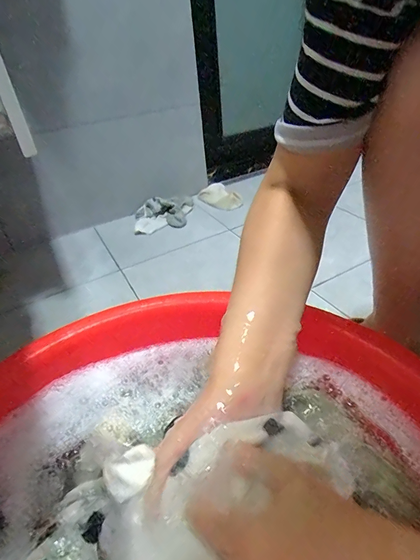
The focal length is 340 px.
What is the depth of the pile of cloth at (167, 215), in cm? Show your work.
Opposite edges: (136, 212), (191, 211)
True size ≈ 15.4 cm
Size in the image = √((191 - 136)² + (212 - 211)²) = 55 px
Depth = focal length × true size / size in the image = 340 × 15.4 / 55 = 95.2 cm
